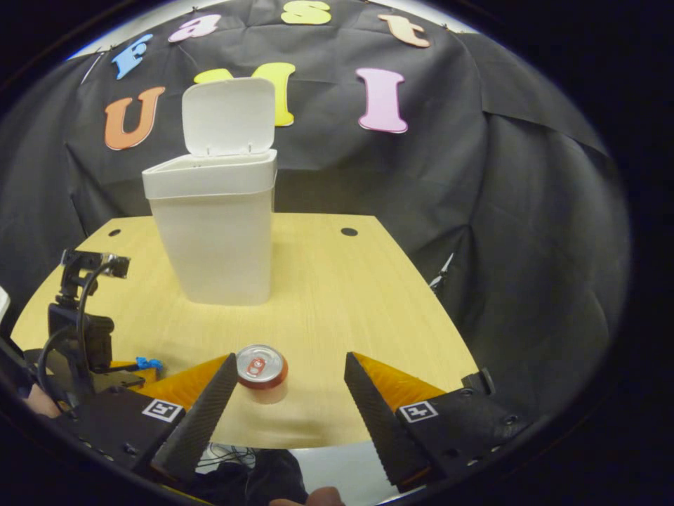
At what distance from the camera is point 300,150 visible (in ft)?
2.12

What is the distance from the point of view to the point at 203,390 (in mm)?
76

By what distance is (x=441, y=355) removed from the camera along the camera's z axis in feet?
1.11

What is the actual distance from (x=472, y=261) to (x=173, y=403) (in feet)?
3.21

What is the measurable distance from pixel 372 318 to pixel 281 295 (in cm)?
18.5

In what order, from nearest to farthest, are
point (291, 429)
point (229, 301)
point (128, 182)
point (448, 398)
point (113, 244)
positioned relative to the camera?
point (448, 398) < point (291, 429) < point (229, 301) < point (113, 244) < point (128, 182)

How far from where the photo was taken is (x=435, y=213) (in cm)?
80.3

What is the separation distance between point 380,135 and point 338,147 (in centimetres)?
14.9

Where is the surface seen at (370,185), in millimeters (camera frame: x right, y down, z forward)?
(126, -268, 763)

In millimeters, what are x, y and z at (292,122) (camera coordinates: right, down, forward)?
(-117, -472, 590)

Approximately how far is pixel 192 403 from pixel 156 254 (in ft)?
1.90

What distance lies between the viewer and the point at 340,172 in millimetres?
713

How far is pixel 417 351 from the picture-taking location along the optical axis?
13.57 inches

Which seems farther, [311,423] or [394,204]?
[394,204]

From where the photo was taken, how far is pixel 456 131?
61.8 centimetres

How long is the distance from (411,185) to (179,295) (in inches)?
31.87

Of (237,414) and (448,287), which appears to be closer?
(237,414)

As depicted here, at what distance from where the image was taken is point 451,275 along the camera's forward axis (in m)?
0.94

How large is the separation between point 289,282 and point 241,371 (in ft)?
0.97

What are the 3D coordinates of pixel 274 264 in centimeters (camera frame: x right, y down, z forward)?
(-14.7, 3.1, 51.1)

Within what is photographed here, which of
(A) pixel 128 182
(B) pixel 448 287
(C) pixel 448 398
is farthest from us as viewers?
(B) pixel 448 287

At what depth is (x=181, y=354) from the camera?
258 millimetres

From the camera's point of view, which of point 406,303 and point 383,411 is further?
point 406,303
